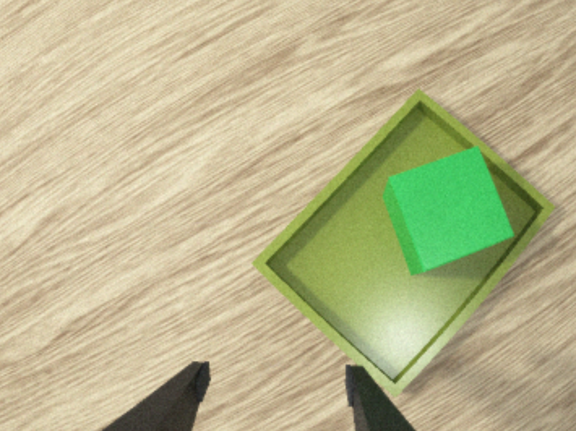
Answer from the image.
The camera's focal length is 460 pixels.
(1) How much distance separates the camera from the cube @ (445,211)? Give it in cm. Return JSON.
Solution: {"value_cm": 20.5}
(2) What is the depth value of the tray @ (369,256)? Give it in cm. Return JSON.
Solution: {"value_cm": 25.3}
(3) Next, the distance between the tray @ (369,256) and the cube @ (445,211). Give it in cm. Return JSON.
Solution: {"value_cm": 6.1}
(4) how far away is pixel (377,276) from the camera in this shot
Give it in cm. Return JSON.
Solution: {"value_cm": 25.1}
